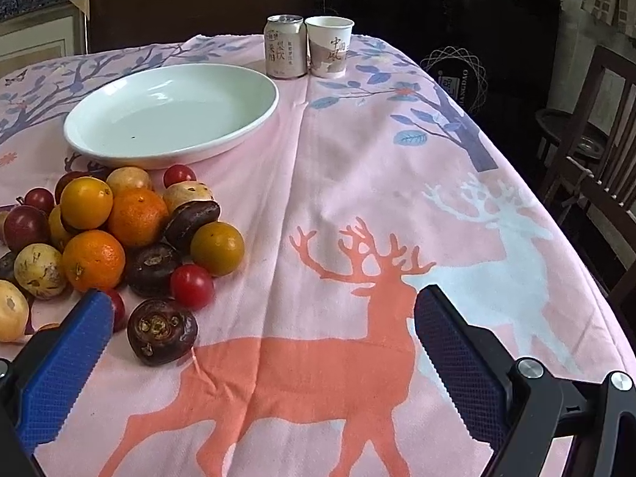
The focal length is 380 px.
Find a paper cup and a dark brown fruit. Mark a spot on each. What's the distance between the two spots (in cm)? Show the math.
Paper cup: at (328, 46), depth ≈ 51.6 cm
Dark brown fruit: at (160, 330), depth ≈ 20.2 cm
Difference across the image ≈ 32.3 cm
Depth difference = 51.6 - 20.2 = 31.4 cm
Straight-line distance = sqrt(difference across the image^2 + depth difference^2) = sqrt(32.3^2 + 31.4^2) = 45.0 cm
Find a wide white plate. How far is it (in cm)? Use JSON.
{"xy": [171, 115], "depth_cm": 45.8}
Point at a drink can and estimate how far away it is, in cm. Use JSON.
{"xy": [285, 46], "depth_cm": 52.7}
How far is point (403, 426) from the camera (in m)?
0.16
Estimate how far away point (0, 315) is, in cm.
19.3
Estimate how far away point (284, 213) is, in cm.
30.9
